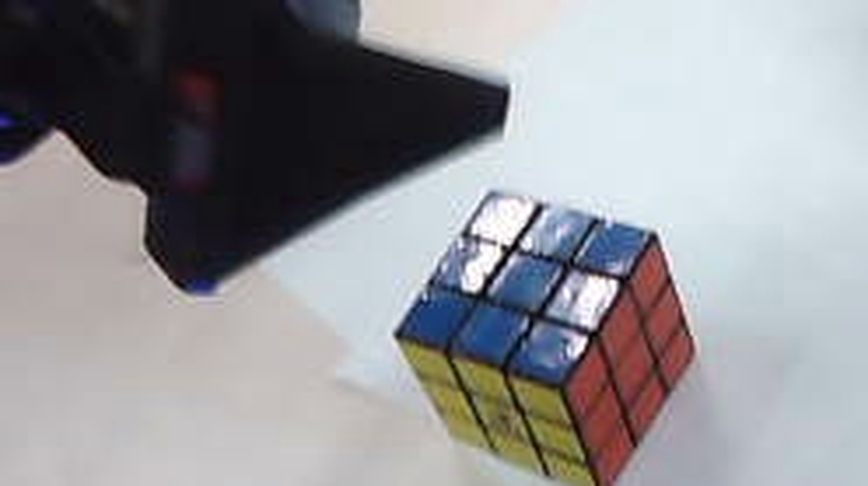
Give me the width of the cube @ x=547, y=340, please.
A) 4.3 inches
B) 3.0 inches
B)
In this picture, how far from the camera is the cube @ x=547, y=340?
A) 31.2 inches
B) 5.0 inches
C) 9.2 inches
D) 16.9 inches
D)
